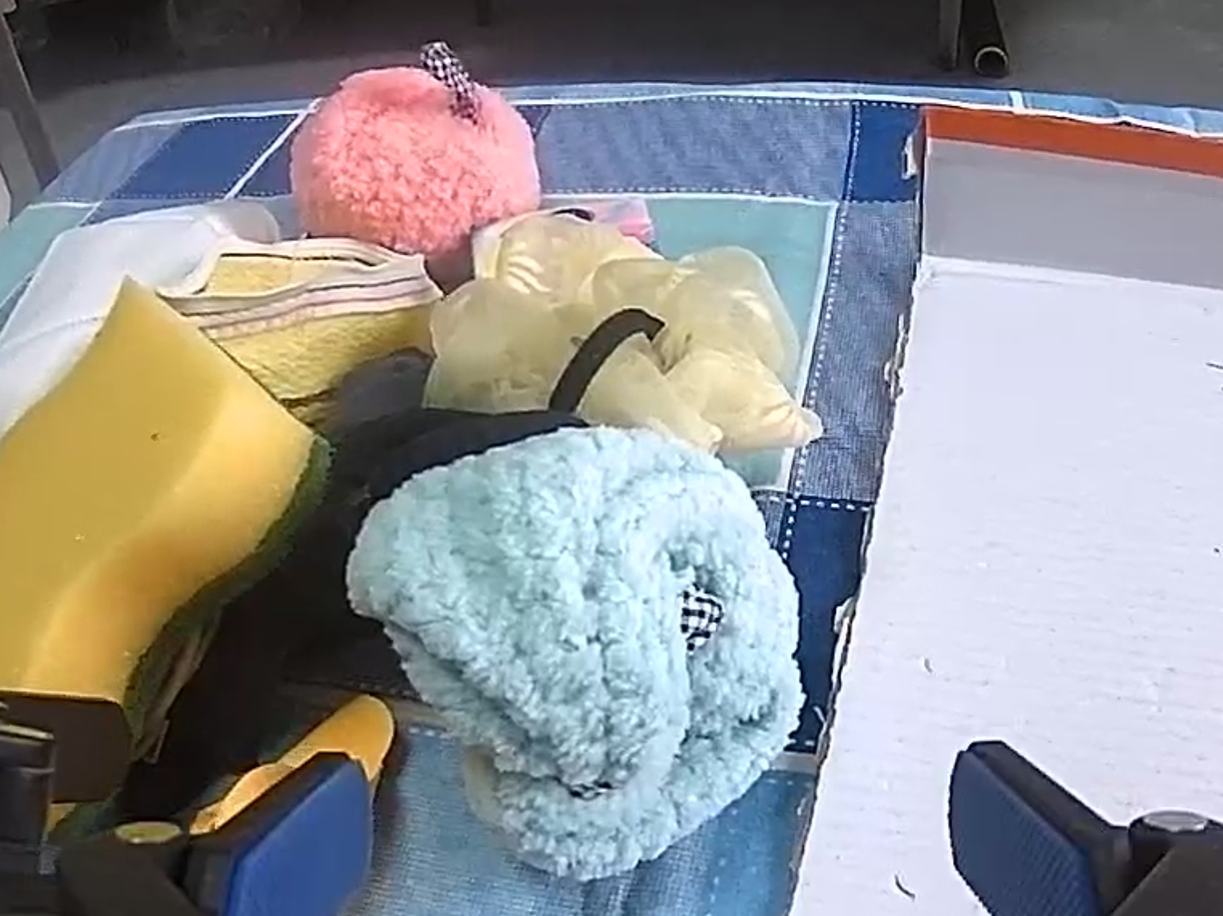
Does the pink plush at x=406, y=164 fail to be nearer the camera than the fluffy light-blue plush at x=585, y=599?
yes

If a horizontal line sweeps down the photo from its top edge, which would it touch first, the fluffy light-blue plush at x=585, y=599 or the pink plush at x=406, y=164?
the pink plush

